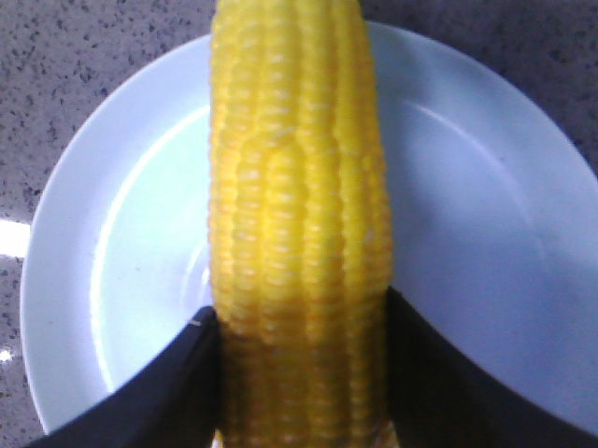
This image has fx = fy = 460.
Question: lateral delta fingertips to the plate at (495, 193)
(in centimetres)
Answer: Right 5.4 cm

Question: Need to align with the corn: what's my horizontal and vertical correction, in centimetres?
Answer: Left 0.2 cm, then up 3.0 cm

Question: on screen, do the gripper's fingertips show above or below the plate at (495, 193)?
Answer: Below

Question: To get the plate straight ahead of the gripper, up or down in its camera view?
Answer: Up

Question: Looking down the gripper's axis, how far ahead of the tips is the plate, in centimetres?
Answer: ~2.9 cm

